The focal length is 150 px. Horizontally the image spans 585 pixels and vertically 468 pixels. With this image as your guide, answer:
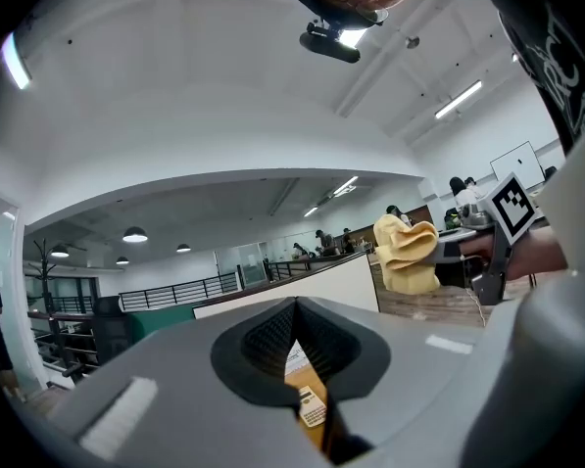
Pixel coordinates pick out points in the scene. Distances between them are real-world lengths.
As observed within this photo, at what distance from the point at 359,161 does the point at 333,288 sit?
6.671 feet

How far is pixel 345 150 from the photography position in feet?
6.847

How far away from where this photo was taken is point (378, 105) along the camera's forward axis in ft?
7.570

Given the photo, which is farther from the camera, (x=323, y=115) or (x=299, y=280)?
(x=323, y=115)

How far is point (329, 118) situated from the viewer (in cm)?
217.2

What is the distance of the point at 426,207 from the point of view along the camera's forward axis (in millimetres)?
3637

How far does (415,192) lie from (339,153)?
3.801 m

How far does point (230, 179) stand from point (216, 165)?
8.71 inches

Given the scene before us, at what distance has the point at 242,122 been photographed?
5.020 ft

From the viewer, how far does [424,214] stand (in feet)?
12.259

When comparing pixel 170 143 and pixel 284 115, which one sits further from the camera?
pixel 284 115

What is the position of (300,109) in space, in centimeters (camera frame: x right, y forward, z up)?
(10.8, 196.3, 204.3)

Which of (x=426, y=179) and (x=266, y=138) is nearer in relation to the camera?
(x=266, y=138)

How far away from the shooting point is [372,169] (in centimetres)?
224.7

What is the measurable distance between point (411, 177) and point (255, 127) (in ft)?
12.661

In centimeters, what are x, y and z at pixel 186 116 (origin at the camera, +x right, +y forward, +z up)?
(-129.2, 126.1, 139.5)

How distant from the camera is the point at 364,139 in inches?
94.61

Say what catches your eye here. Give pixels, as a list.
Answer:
- cloth [406,254]
